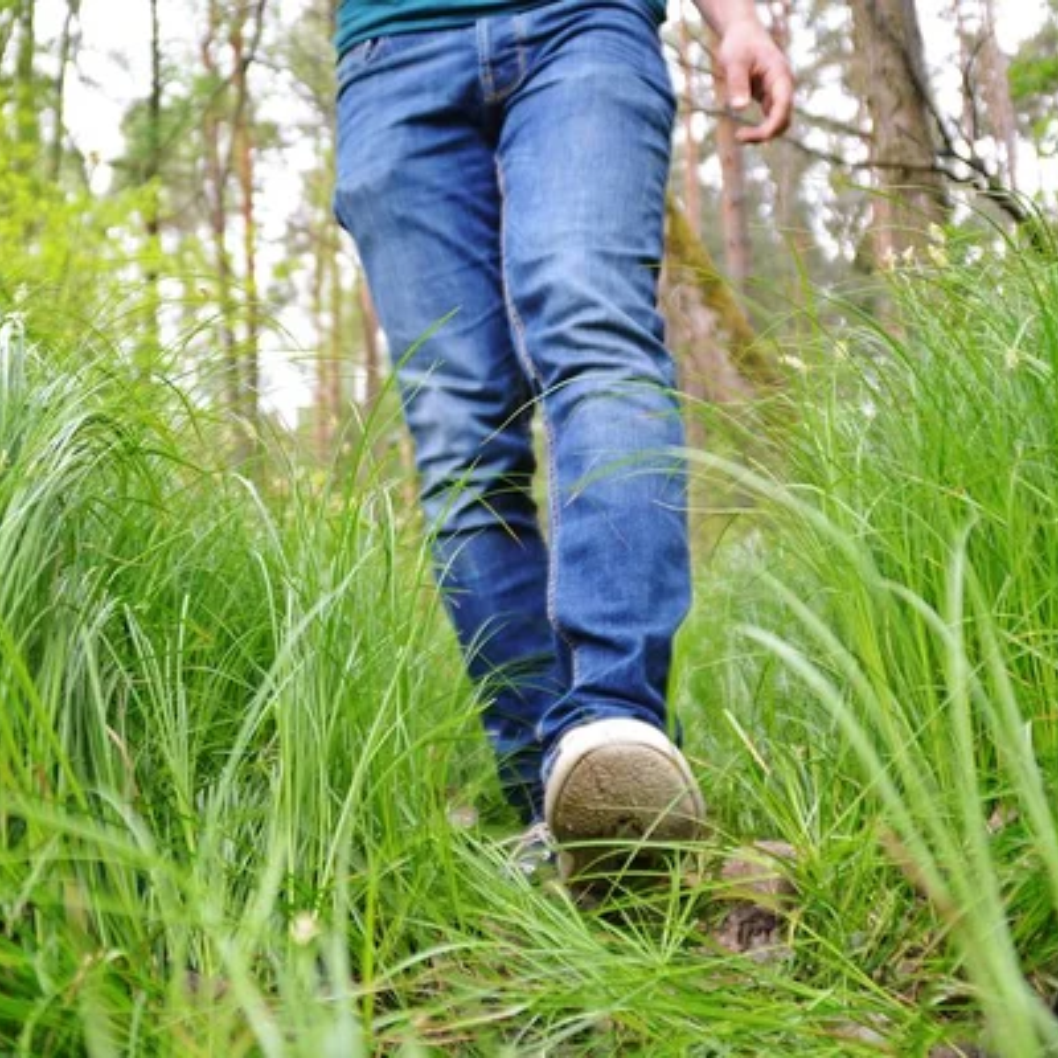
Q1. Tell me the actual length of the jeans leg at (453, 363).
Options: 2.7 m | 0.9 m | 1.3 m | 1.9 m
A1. 0.9 m

